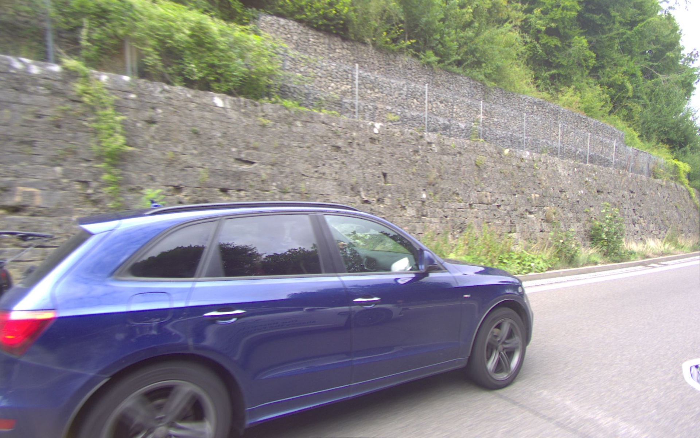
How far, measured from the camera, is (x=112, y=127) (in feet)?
19.8

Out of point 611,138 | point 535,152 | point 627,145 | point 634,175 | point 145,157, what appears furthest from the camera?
point 627,145

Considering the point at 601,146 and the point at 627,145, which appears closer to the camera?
the point at 601,146

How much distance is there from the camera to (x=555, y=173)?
534 inches

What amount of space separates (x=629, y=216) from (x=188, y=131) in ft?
62.2

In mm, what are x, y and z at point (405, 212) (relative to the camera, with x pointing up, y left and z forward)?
(209, -1338, 9049)

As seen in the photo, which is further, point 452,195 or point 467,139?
point 467,139

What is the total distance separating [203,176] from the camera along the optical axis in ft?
21.8

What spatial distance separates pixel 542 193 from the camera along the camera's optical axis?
12.6 meters

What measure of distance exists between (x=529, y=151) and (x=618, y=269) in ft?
15.5

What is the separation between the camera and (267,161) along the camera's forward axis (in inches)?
291

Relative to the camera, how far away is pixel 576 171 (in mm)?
14724

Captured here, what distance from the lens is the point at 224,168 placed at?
6.90 m

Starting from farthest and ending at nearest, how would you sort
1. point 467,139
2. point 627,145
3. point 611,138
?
point 627,145, point 611,138, point 467,139

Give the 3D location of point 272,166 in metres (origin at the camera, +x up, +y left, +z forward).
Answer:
(1.09, 1.67, 7.46)

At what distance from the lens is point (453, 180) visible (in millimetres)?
10316

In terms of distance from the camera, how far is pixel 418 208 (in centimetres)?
931

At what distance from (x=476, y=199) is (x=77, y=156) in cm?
947

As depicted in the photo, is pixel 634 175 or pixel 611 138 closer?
pixel 634 175

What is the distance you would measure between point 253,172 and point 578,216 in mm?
12525

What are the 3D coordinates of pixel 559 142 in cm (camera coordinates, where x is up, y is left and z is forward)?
(328, -894, 1550)

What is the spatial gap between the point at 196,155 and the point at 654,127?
114 ft

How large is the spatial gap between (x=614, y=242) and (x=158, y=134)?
15.2 metres
